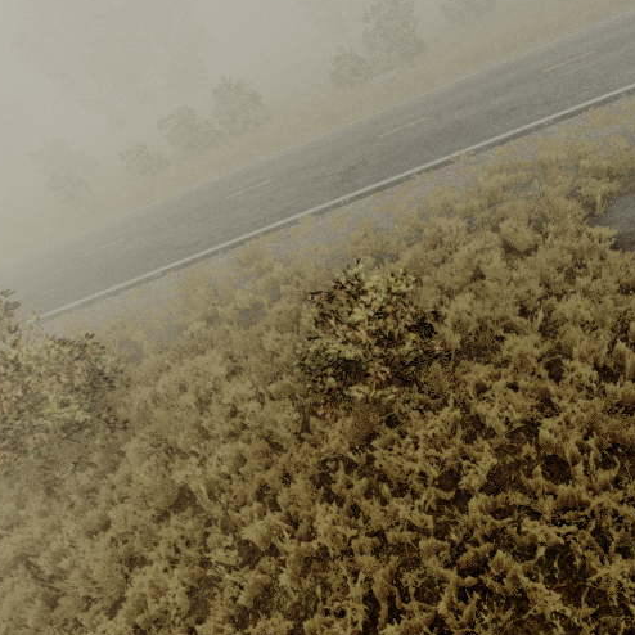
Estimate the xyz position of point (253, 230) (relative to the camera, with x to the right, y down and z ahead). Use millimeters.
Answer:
(-1869, -2551, 11850)

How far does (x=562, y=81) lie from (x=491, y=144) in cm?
403

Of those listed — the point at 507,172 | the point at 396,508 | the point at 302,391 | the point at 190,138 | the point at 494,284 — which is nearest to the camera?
the point at 396,508

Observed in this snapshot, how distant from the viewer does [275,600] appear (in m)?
4.67

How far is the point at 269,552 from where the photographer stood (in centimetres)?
512

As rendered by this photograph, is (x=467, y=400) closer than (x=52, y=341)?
Yes

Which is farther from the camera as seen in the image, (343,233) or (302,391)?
(343,233)

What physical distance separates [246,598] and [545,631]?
9.68 ft

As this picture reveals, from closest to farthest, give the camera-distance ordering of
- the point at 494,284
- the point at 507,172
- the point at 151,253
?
the point at 494,284
the point at 507,172
the point at 151,253

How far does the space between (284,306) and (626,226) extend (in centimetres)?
645

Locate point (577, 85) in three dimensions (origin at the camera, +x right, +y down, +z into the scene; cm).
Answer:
(763, -684, 1192)

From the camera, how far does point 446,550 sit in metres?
4.30

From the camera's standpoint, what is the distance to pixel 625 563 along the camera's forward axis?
363 cm

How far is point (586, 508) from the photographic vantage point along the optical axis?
13.1ft

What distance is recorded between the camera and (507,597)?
4.07 m

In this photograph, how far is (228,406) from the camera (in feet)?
22.3

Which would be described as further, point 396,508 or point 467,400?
point 467,400

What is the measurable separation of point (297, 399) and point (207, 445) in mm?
1578

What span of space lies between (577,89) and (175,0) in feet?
112

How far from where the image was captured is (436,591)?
4.27m

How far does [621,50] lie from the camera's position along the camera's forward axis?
12775 mm

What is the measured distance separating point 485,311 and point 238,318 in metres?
5.12
